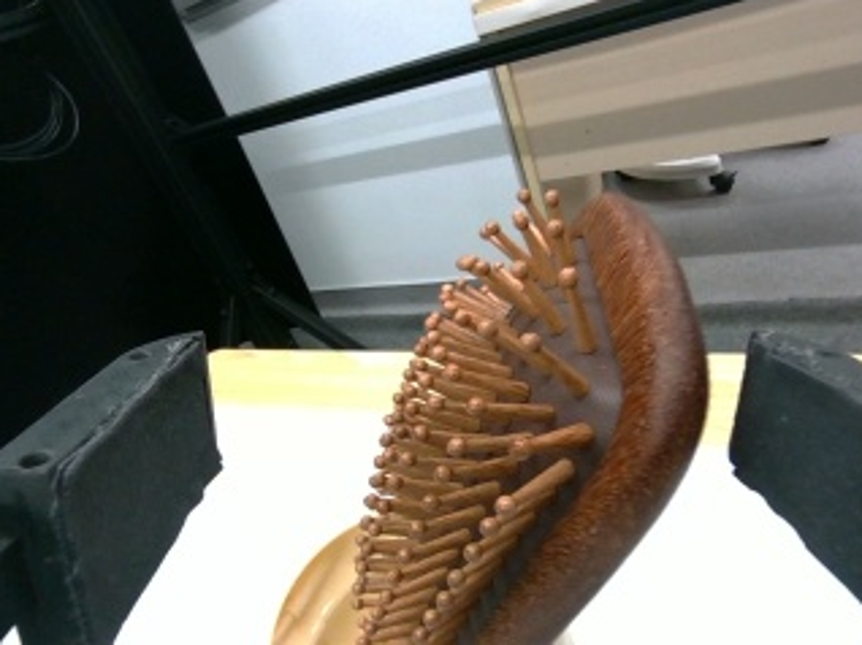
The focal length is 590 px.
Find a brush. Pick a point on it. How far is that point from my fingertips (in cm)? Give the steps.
Where the fingertips would meet: at (467, 364), depth ~ 11.2 cm
Brush: at (543, 418), depth ~ 10.1 cm
Ahead = object depth - fingertip depth = 10.1 - 11.2 = -1.1 cm
Right of the fingertips ~ 1.2 cm
Down from the fingertips ~ 0.9 cm
Total distance = sqrt(ahead**2 + right**2 + down**2) = sqrt((-1.1)**2 + 1.2**2 + 0.9**2) = 1.9 cm
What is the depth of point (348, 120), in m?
1.432
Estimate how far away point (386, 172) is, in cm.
147.6
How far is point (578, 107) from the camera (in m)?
1.249
